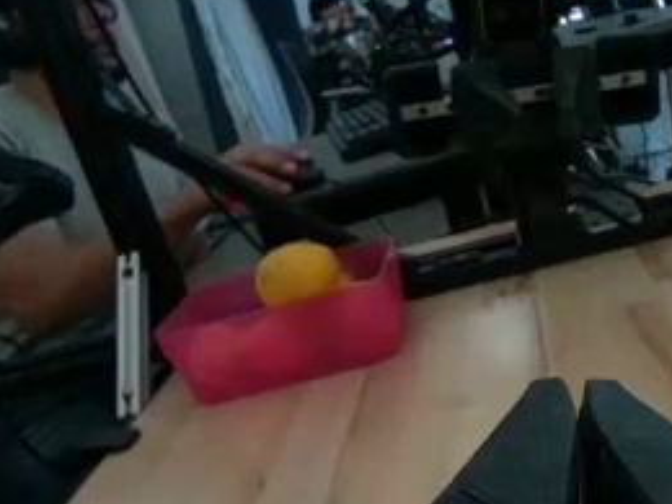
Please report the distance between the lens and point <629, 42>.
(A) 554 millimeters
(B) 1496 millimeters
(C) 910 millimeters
A
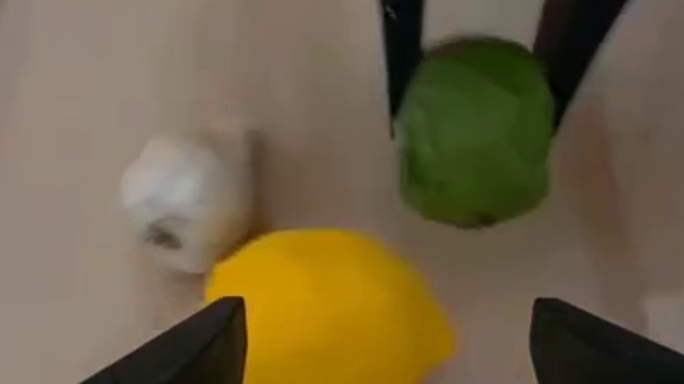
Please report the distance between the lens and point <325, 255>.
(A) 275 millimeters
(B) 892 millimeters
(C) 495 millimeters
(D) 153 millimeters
D
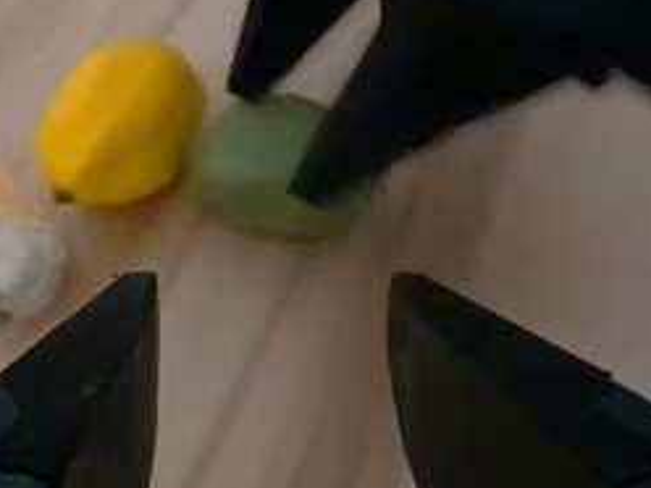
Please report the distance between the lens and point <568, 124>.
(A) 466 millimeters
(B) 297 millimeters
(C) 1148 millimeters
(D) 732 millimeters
B
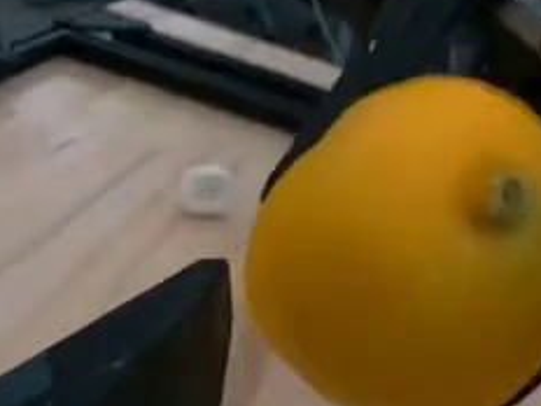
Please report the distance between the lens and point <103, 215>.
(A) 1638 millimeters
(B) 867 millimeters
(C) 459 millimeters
C
